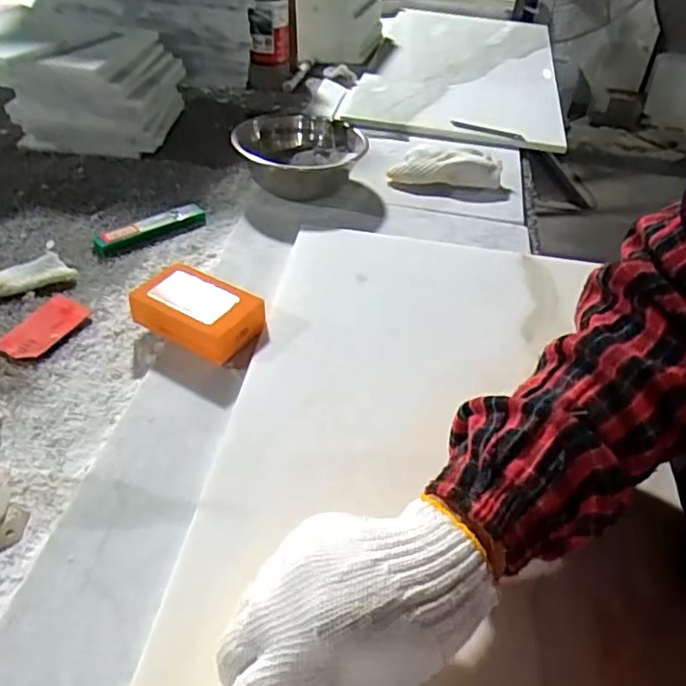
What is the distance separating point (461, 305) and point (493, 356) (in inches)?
2.70

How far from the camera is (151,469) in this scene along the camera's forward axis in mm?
394

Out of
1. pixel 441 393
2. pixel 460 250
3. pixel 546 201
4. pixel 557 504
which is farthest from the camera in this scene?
pixel 546 201

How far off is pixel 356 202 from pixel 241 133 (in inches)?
6.23

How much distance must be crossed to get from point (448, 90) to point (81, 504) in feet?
2.62

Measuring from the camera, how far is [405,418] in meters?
0.44

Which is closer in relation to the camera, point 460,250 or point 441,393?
point 441,393

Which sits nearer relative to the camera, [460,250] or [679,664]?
[679,664]

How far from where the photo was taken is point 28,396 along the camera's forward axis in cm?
44.6

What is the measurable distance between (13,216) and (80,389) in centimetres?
29.4

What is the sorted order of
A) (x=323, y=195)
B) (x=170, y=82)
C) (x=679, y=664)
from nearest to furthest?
(x=679, y=664) → (x=323, y=195) → (x=170, y=82)

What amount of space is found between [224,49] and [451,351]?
73.0 cm

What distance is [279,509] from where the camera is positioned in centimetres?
37.2

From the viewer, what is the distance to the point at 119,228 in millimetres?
604

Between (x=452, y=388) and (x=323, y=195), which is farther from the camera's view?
(x=323, y=195)

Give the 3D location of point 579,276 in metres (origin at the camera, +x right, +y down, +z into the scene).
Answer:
(0.225, -0.064, 0.568)

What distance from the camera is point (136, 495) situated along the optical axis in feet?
1.24

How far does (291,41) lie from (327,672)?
39.36 inches

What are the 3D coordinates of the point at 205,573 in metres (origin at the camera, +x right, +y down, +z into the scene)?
(-0.077, 0.130, 0.335)

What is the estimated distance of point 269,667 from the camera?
237mm

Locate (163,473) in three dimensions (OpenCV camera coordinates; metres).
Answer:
(-0.118, 0.086, 0.392)

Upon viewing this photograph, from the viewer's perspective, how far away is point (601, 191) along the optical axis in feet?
7.84

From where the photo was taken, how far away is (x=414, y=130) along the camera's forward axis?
81.3cm
